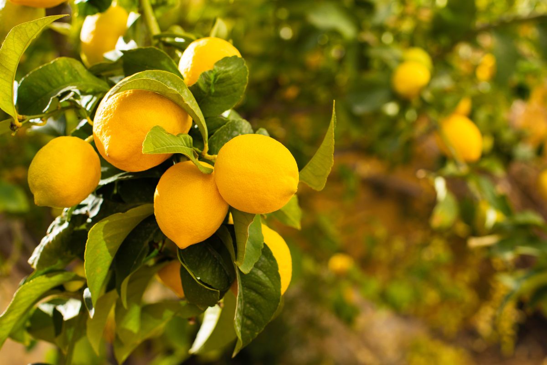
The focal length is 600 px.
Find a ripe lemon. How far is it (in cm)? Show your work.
Location: (134, 127)
Edge pixels: (96, 145), (178, 106)
Size in the image = √((178 − 96)² + (145 − 106)²) = 91 px
Real size ≈ 7.1 cm
Depth = focal length × real size / size in the image = 600 × 7.1 / 91 = 46.8 cm
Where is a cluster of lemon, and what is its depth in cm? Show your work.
Location: (183, 181)
Edge pixels: (52, 140), (295, 188)
Size in the image = √((295 − 52)² + (188 − 140)²) = 248 px
Real size ≈ 19.3 cm
Depth = focal length × real size / size in the image = 600 × 19.3 / 248 = 46.7 cm
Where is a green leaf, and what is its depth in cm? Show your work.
Location: (256, 298)
Edge pixels: (234, 355), (269, 249)
Size in the image = √((269 − 234)² + (355 − 249)²) = 112 px
Real size ≈ 9.1 cm
Depth = focal length × real size / size in the image = 600 × 9.1 / 112 = 48.8 cm
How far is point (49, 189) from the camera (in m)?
0.485
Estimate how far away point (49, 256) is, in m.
0.531
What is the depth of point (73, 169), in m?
0.484
